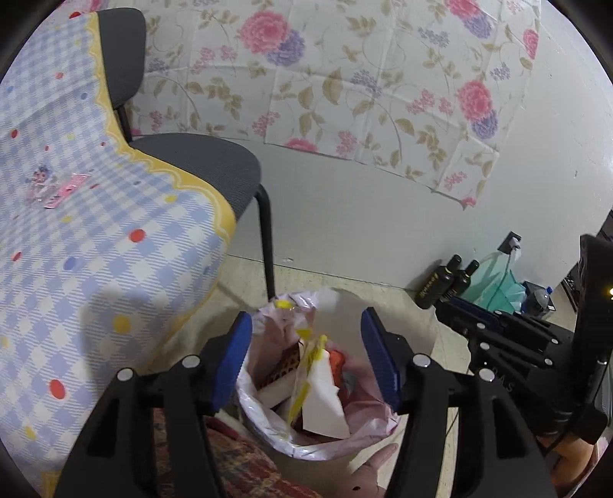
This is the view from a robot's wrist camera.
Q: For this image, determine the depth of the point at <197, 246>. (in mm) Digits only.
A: 195
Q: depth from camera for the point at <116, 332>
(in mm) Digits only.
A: 125
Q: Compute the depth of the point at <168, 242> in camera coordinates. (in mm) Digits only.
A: 176
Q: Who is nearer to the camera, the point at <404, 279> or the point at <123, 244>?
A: point at <123, 244>
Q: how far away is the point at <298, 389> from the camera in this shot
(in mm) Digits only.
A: 339
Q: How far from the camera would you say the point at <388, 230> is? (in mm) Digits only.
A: 655
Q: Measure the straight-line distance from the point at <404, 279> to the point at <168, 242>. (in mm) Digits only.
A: 785
